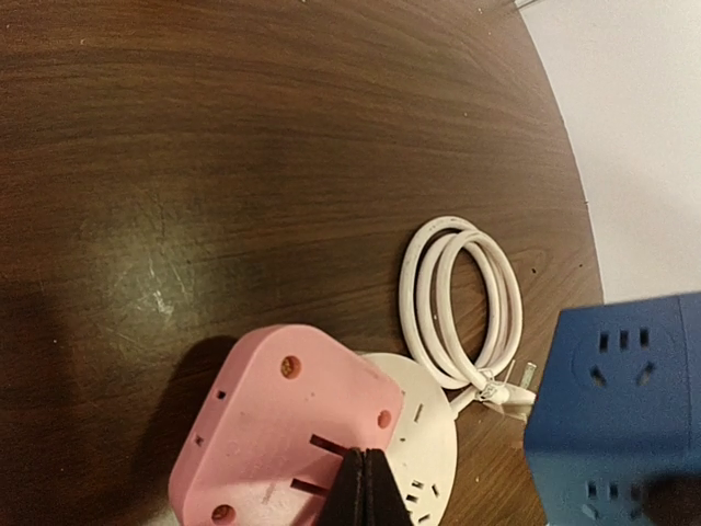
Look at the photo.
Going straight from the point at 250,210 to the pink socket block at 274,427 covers 78 millimeters.
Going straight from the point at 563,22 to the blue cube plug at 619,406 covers 704 millimeters.
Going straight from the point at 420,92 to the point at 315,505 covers 213 millimeters.
